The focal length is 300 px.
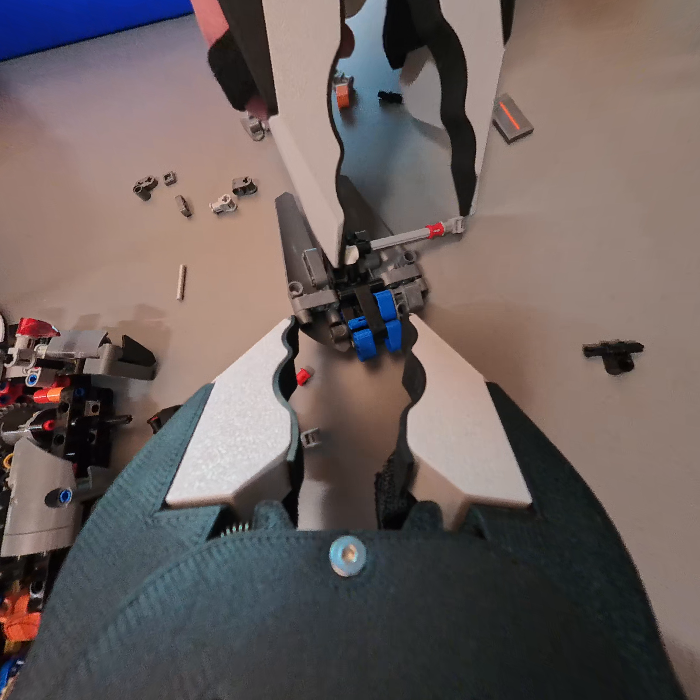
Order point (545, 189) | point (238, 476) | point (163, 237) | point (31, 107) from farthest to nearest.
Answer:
point (31, 107), point (163, 237), point (545, 189), point (238, 476)

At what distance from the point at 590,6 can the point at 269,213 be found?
24.7 cm

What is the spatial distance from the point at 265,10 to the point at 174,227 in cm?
14.9

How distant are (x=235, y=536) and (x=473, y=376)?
76 millimetres

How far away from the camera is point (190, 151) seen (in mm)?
218

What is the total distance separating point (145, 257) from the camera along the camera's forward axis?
203 mm

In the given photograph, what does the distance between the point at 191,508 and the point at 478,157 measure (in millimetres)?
169

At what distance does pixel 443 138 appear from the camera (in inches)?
7.39

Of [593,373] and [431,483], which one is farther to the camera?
[593,373]

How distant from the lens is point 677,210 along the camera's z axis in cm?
15.6

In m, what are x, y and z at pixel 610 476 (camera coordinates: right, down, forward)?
(0.118, 0.057, 0.135)

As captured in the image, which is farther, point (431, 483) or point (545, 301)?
point (545, 301)

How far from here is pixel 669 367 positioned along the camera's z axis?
0.14 metres

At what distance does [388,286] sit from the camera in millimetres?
155

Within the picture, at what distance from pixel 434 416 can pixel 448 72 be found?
0.14 metres

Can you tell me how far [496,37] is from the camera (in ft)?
0.38

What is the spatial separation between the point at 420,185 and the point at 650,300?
0.14m

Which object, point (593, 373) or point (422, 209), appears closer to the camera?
point (593, 373)

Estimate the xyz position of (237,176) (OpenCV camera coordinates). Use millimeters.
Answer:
(-78, -120, 206)

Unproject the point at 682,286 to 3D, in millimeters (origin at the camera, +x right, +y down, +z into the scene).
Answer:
(166, -31, 148)

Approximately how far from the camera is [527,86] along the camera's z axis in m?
0.19

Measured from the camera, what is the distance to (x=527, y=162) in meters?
0.17

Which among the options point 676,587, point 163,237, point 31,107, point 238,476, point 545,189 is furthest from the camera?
point 31,107
